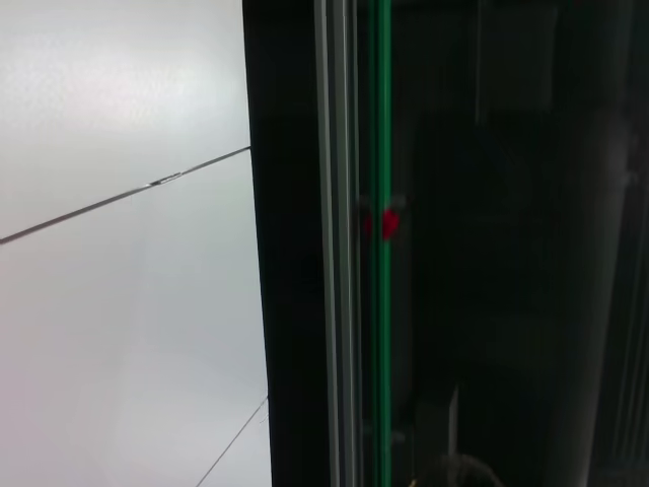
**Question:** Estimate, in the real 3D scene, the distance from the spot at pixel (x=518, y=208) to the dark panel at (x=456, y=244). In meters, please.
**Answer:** ~0.26m

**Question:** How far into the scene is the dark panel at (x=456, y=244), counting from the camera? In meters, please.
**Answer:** ~2.32m

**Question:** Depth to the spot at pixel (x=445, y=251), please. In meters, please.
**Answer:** ~2.34m

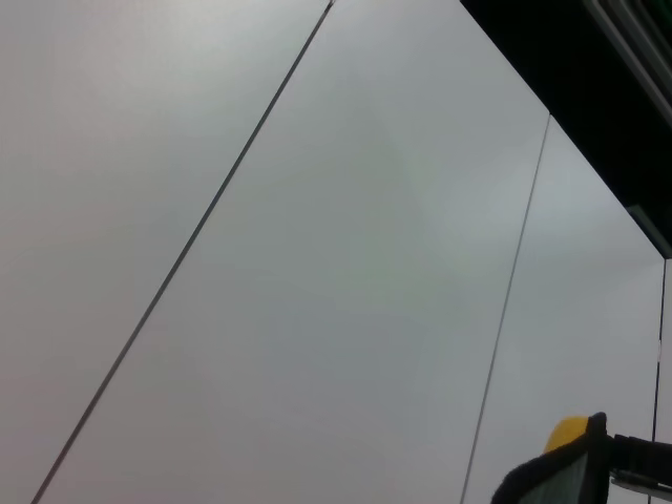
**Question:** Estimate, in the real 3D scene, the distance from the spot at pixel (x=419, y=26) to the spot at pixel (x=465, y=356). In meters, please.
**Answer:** ~0.43m

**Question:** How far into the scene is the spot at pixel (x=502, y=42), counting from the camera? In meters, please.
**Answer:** ~2.39m

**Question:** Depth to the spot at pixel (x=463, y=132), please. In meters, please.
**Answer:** ~0.84m

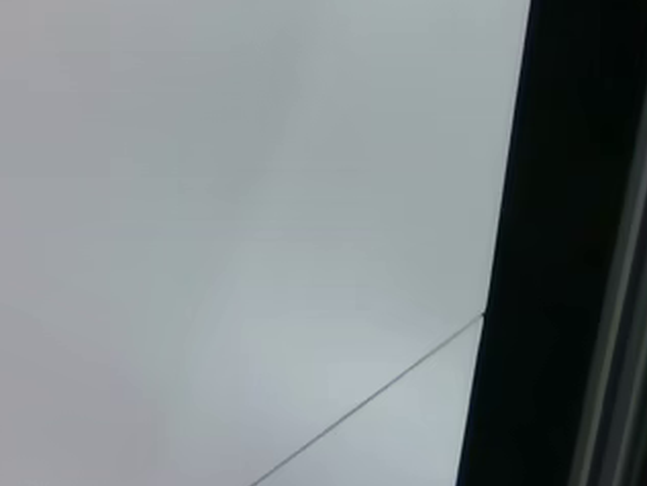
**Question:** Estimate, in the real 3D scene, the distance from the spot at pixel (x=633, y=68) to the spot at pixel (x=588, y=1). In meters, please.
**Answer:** ~0.15m

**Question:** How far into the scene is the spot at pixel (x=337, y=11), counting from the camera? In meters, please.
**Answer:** ~0.72m

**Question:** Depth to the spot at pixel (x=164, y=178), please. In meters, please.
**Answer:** ~0.64m

